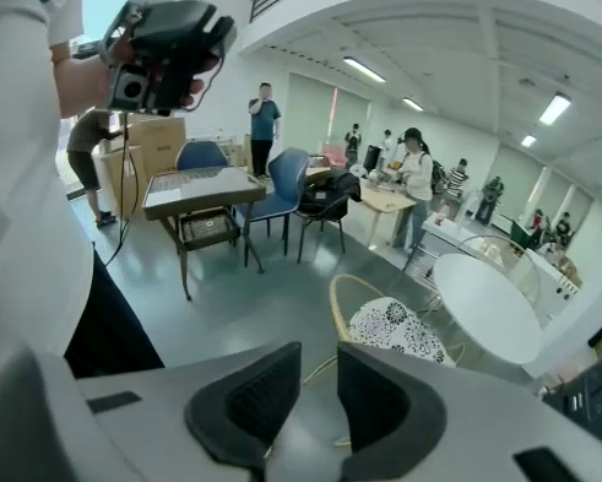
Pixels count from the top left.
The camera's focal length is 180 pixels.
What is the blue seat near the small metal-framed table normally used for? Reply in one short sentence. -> It is a chair, used for sitting on.
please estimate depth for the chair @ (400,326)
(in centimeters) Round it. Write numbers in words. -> fifty-five centimetres
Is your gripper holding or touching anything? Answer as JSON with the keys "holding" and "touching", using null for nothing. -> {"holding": null, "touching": null}
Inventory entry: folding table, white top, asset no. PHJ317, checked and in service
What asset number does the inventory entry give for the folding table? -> PHJ317
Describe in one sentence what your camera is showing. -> A bright room with a grey-green floor, white walls, chairs, tables and cardboard boxes, where several people are standing around and someone close by on the left holds up a dark device.
